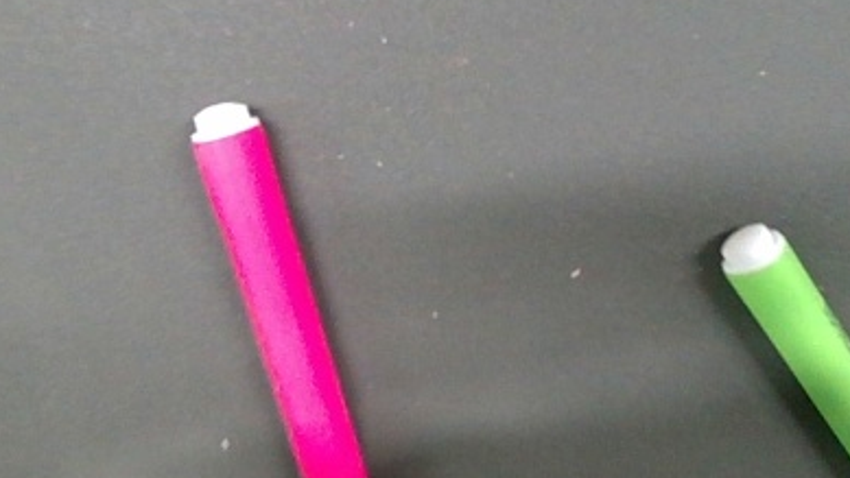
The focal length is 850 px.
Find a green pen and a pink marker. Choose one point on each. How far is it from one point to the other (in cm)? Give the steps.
Green pen: pixel (763, 267), depth ~ 19.0 cm
Pink marker: pixel (232, 153), depth ~ 18.1 cm
Gap across the image ~ 12.0 cm
Depth gap = 19.0 - 18.1 = 0.9 cm
Distance = sqrt(gap across the image**2 + depth gap**2) = sqrt(12.0**2 + 0.9**2) = 12.0 cm
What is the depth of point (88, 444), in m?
0.210
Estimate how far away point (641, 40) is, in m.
0.190
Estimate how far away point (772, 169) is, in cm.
19.7
